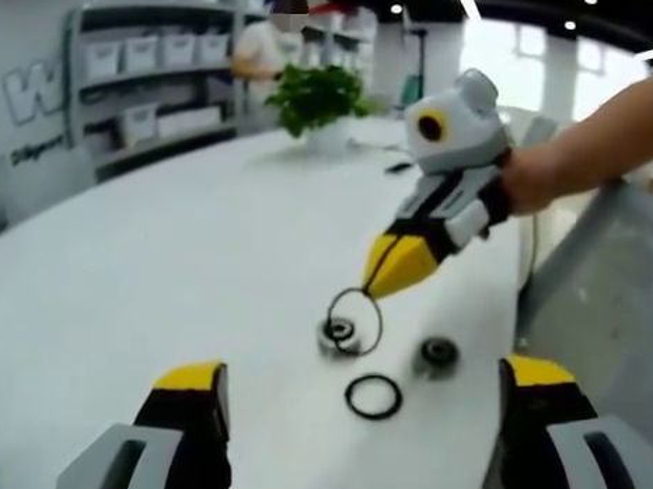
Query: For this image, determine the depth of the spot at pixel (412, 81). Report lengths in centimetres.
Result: 190.0cm.
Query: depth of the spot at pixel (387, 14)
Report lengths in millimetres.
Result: 3993mm.
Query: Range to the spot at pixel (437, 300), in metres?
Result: 0.326m.
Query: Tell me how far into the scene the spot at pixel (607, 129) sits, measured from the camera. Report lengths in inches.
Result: 6.9in.
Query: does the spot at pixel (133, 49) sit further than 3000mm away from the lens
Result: No.
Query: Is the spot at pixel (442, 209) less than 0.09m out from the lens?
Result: No.
